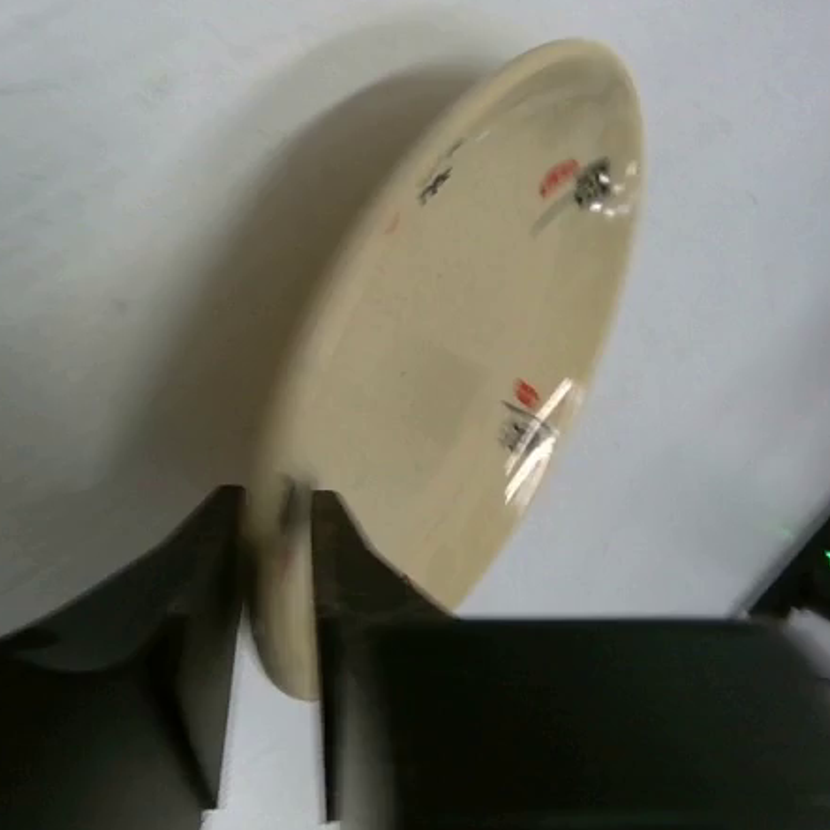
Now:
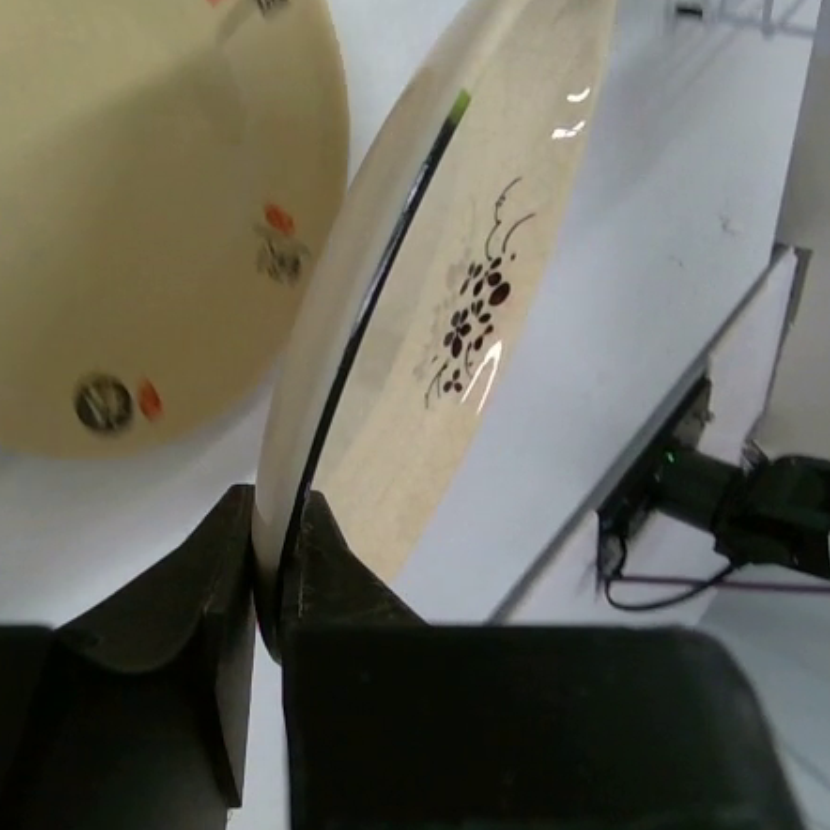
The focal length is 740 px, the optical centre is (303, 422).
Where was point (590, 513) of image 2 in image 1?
[743, 615]
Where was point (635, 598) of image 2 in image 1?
hidden
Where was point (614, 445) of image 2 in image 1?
[773, 547]
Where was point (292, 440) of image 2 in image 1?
moved
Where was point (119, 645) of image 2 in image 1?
on the gripper
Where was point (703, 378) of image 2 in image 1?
out of view
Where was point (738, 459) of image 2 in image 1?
out of view
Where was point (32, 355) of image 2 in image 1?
hidden
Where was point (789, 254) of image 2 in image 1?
out of view
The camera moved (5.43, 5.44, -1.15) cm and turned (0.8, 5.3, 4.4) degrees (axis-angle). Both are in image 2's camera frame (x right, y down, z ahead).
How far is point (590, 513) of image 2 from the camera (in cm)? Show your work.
Same point in image 1: (743, 615)
Lens distortion: small
Corrected for the turn = (743, 615) rotated by (-0.8, -5.3, -4.4) degrees = (669, 586)
Parallax in x = 669 - 590 = 79 px
Pixels from centre = 669 - 303 = 366 px
Depth = (focal length * move right - pixels from centre * move ahead) / parallax = (740 * 5.43 - 366 * (-1.15)) / 79 = (4018.2 - (-420.9)) / 79 = 4439.1 / 79 = 56.2 cm
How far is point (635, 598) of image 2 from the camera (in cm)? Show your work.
Same point in image 1: hidden, so can't triangulate
Estimated depth ~ 74.4 cm
